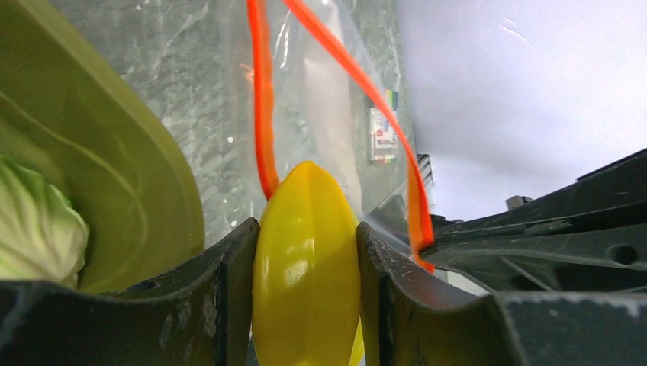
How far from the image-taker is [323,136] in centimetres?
48.8

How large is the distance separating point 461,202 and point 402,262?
806 mm

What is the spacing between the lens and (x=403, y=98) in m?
0.716

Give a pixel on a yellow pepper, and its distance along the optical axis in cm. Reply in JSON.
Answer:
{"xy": [305, 263], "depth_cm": 11.9}

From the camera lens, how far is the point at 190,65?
0.327 m

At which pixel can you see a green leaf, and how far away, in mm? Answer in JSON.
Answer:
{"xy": [34, 229], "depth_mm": 158}

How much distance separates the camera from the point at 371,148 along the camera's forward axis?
59.4 centimetres

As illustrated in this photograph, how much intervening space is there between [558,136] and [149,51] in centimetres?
71.1

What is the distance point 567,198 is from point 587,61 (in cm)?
58.7

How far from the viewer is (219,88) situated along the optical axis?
0.354m

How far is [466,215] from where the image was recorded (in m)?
0.839

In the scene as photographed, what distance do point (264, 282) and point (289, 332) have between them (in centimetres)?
1.9

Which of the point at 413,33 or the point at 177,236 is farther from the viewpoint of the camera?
the point at 413,33

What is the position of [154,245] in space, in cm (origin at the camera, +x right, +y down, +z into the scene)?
(-8.7, 3.1, 17.0)

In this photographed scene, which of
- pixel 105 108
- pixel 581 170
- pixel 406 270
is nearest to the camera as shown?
pixel 406 270

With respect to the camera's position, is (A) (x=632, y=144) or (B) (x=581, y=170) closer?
(A) (x=632, y=144)

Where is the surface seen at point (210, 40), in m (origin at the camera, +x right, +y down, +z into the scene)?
(-0.117, -0.151, 0.343)

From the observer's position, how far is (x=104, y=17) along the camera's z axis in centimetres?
26.7

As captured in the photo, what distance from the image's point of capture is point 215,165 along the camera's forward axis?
0.354 metres
